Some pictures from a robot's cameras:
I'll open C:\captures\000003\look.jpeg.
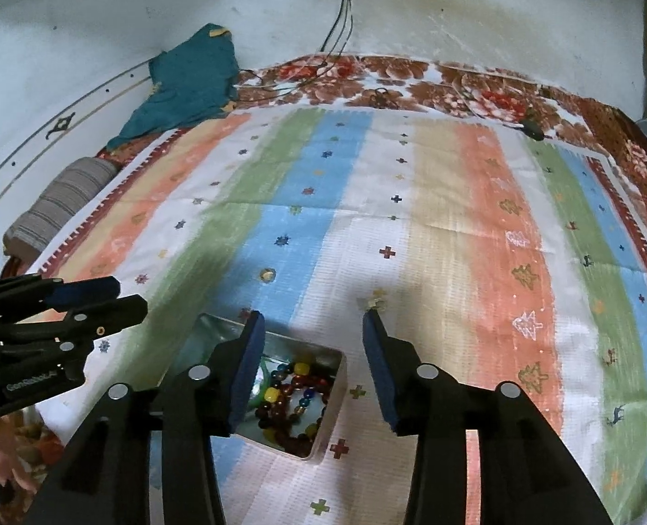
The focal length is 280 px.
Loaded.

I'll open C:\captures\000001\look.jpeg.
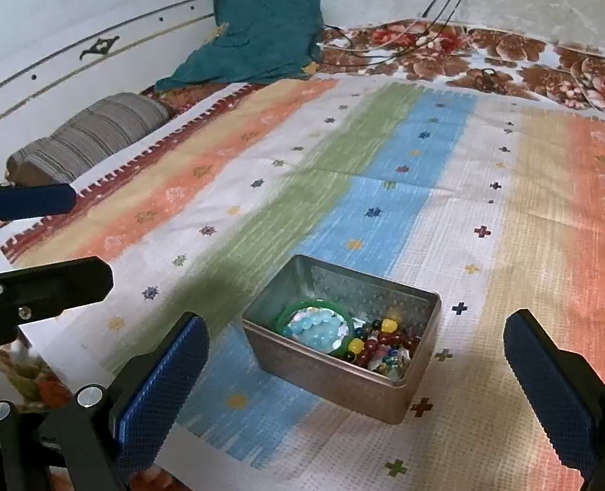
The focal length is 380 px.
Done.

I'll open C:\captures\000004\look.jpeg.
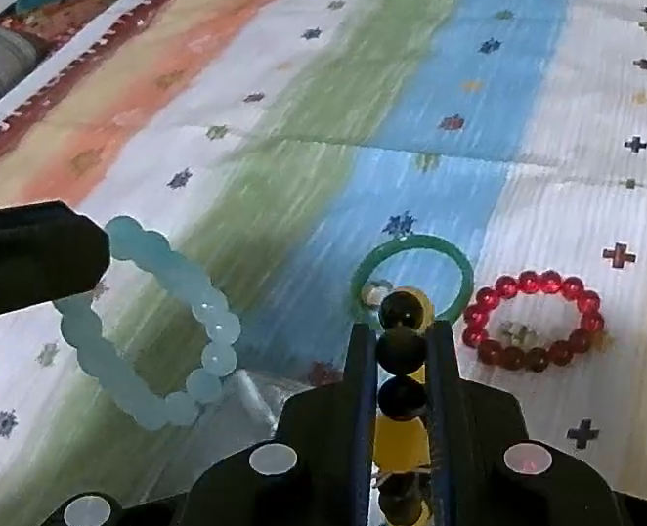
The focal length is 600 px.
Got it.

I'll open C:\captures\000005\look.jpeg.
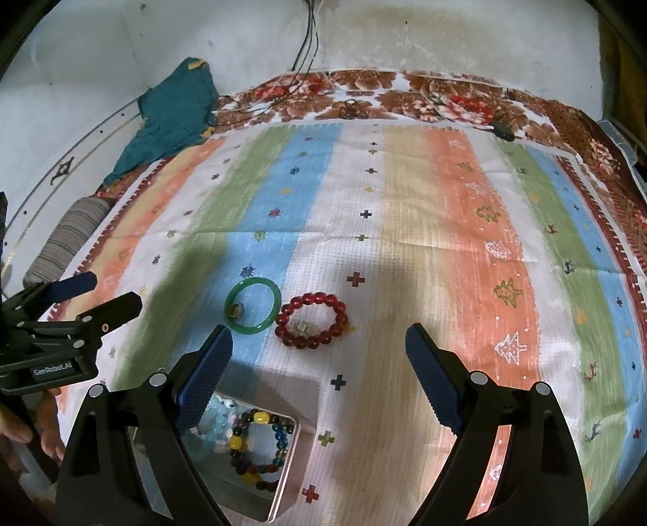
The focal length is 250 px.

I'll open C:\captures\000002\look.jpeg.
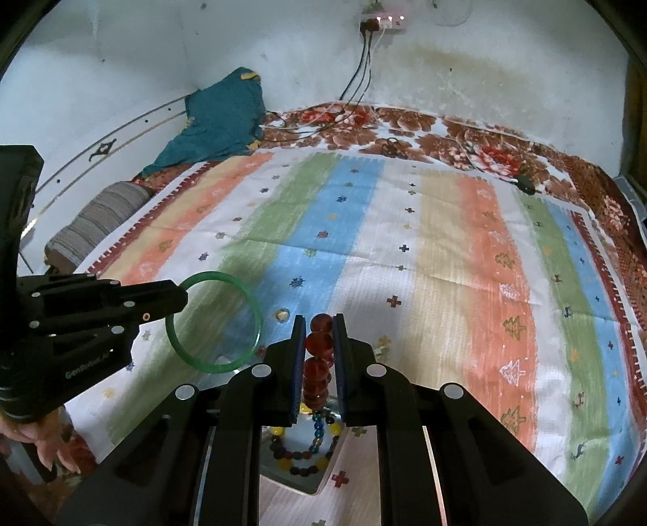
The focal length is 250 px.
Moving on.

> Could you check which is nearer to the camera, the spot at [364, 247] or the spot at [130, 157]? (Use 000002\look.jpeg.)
The spot at [364, 247]
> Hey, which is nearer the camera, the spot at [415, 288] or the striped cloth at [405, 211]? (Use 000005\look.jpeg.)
The spot at [415, 288]
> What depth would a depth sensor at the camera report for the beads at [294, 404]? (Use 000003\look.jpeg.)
0.24 metres
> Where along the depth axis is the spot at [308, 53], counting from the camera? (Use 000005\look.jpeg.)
0.66 metres
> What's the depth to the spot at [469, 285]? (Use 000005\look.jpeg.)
0.25 metres
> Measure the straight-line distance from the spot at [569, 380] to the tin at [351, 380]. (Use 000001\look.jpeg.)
0.20 metres
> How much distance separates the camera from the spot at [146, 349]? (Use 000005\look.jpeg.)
0.26 metres
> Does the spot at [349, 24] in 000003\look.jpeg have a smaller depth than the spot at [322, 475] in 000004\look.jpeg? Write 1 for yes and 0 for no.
0
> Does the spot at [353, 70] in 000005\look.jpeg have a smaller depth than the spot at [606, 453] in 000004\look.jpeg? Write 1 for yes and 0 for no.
0
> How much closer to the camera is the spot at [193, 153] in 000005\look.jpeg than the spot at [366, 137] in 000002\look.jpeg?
0.14 metres
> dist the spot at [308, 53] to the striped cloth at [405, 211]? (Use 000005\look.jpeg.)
0.78 metres
